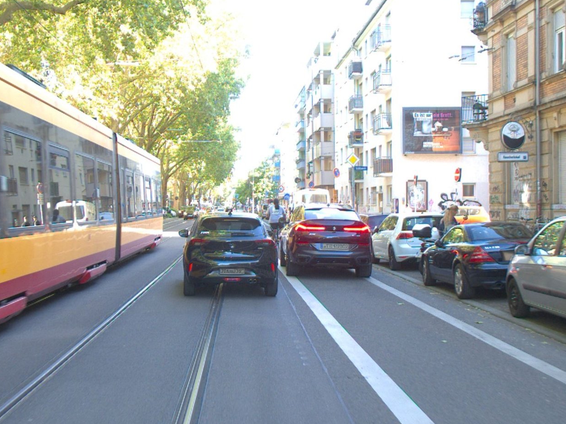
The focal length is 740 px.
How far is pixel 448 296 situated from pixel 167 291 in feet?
17.4

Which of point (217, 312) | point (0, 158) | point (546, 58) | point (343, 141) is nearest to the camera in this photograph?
point (0, 158)

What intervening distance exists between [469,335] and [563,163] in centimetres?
1671

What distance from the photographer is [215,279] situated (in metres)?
12.5

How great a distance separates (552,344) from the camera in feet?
29.9

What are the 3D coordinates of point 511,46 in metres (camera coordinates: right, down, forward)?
(8.55, -5.94, 28.18)

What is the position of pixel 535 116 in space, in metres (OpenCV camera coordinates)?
(8.57, -3.08, 25.63)

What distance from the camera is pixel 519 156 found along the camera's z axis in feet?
84.2

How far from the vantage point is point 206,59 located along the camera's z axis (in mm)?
45691

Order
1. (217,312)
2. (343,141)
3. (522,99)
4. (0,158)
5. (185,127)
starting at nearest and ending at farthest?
(0,158) < (217,312) < (522,99) < (343,141) < (185,127)

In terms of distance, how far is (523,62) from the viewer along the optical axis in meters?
26.6

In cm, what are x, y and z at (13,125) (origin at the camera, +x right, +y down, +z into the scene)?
(-342, -105, 924)

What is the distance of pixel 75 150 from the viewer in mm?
12575

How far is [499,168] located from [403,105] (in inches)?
722

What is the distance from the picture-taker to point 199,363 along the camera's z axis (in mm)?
7484

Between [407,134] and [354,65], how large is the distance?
48.1 ft

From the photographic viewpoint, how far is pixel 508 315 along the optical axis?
11328mm

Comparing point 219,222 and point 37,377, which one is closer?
point 37,377

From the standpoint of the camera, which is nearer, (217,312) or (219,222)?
(217,312)

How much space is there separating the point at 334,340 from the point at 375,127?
42.4m

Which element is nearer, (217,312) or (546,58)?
(217,312)

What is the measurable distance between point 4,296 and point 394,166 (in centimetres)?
4079

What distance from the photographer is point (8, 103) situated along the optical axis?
358 inches
